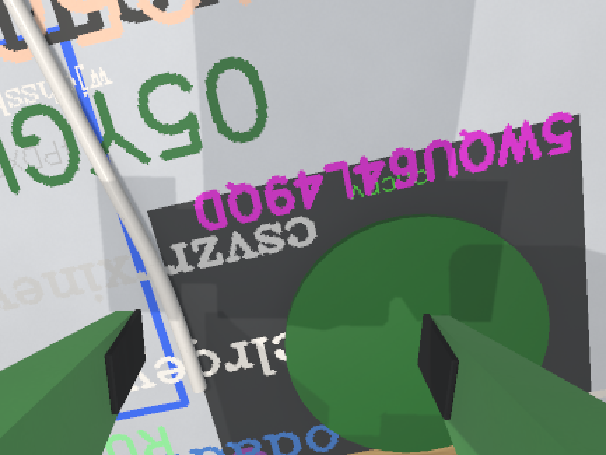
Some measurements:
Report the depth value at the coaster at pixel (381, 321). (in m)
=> 0.158 m
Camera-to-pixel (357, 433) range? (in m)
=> 0.170 m
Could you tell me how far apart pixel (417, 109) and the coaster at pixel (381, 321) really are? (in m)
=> 0.070 m
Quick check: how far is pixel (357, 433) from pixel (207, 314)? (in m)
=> 0.071 m
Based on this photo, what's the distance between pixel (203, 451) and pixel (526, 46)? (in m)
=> 0.178 m
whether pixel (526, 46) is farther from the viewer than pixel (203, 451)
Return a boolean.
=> false
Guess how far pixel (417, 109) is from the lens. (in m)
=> 0.144 m
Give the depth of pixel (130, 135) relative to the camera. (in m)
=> 0.141 m
